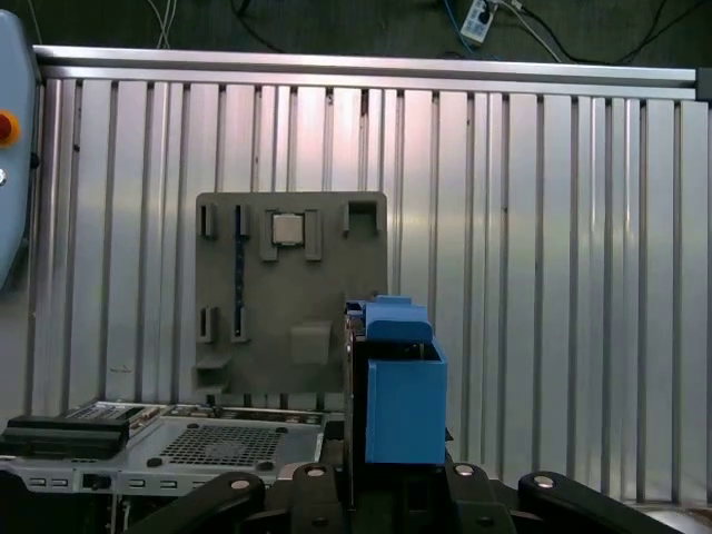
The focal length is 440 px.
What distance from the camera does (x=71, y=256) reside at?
1.591ft

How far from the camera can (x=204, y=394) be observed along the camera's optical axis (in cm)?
43.9

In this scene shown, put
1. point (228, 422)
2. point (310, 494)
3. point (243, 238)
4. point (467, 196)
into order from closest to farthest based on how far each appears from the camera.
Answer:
point (310, 494), point (228, 422), point (243, 238), point (467, 196)

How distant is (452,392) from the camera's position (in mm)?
487

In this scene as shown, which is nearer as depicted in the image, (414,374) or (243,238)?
(414,374)

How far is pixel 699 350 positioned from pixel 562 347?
0.158m

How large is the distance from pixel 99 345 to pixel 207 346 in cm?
12.2

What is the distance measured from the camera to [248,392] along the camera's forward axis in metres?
0.477

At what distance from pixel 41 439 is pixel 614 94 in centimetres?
65.2

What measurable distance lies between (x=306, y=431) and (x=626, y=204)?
43.1 cm

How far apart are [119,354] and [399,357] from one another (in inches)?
17.98

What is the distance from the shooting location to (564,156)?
499 millimetres

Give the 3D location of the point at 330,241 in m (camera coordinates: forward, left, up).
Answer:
(0.480, 0.024, 0.033)

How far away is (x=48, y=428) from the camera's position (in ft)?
1.109

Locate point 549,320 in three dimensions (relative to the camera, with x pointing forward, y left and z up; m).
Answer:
(0.492, -0.219, -0.055)

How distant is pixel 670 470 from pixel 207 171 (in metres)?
0.615

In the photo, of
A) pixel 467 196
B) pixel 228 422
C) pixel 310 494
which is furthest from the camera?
pixel 467 196

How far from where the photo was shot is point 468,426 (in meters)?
0.486

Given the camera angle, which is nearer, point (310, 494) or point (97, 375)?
point (310, 494)

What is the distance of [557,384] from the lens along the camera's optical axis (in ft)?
1.606

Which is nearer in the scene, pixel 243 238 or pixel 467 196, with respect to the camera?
pixel 243 238

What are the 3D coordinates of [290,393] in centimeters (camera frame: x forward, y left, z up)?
(47.8, 6.8, -13.1)

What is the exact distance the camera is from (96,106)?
489 mm
